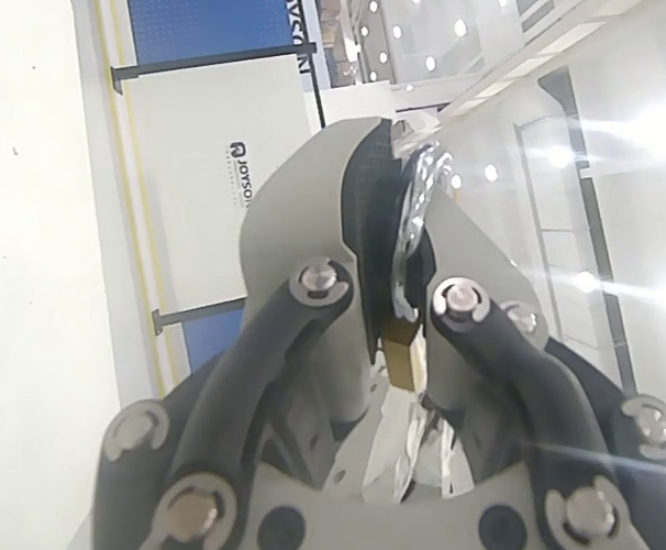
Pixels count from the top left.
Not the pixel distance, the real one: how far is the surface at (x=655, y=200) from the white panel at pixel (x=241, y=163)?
Looks like 3.56 metres.

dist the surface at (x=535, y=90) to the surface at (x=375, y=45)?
roughly 2.25 metres

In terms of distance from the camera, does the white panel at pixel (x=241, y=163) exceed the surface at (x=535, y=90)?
no

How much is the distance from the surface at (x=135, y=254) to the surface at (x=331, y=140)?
Roughly 3.20 metres in a straight line.

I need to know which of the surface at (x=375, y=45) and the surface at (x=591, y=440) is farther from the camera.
The surface at (x=375, y=45) is the farther one.

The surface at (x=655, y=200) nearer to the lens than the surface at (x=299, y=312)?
no

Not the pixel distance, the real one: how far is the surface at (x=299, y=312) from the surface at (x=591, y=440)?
approx 0.05 metres

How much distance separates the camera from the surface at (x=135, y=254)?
Its depth is about 3.12 metres.

